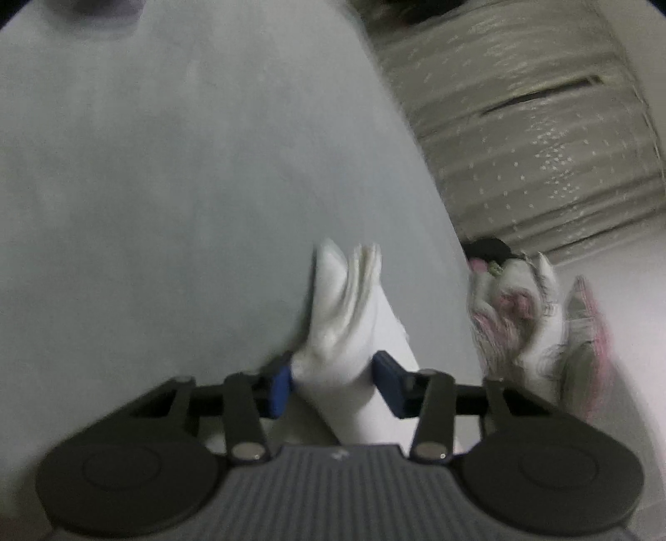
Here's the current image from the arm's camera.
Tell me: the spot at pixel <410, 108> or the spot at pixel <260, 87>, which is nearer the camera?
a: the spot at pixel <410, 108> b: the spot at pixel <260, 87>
b
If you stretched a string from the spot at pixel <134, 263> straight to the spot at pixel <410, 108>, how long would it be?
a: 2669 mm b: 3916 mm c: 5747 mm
a
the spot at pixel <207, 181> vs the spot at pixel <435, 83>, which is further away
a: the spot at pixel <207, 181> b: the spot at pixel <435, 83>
b
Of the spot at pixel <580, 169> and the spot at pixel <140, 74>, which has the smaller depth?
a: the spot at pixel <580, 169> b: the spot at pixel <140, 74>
b
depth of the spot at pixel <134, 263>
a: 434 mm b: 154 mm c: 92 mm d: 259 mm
c
